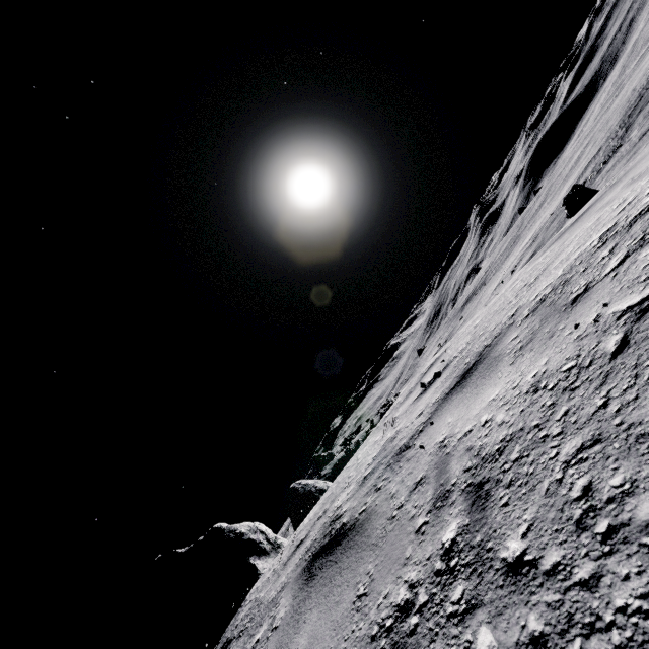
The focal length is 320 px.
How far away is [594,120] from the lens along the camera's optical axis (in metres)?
32.8

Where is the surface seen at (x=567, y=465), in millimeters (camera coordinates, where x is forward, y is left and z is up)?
(908, -680, -396)

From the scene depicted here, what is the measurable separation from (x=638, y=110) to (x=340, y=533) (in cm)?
2782

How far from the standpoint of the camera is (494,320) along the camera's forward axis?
301 cm

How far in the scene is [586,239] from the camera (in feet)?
7.64

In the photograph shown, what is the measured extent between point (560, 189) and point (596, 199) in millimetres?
32053

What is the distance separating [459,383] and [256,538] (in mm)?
7531

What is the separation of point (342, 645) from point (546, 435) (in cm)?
119

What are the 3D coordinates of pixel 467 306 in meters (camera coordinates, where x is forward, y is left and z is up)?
(41.47, -18.34, 2.27)

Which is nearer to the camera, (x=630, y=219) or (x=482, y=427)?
(x=482, y=427)

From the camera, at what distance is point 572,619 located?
637 mm

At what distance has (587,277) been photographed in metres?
1.72

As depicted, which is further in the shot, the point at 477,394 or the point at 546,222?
the point at 546,222

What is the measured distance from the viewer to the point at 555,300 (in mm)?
1908

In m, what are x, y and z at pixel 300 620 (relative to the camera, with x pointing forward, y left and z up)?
(1.96, 0.14, -1.79)

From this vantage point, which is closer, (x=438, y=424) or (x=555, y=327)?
(x=555, y=327)

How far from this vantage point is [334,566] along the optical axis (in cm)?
207

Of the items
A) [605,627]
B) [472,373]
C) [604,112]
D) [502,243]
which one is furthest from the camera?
[502,243]

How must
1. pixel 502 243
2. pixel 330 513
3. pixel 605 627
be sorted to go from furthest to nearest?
pixel 502 243 > pixel 330 513 > pixel 605 627

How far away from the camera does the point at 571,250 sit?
8.14ft

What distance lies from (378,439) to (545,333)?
2732mm

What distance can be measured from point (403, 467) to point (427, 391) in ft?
4.48

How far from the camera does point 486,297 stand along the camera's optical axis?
104 feet
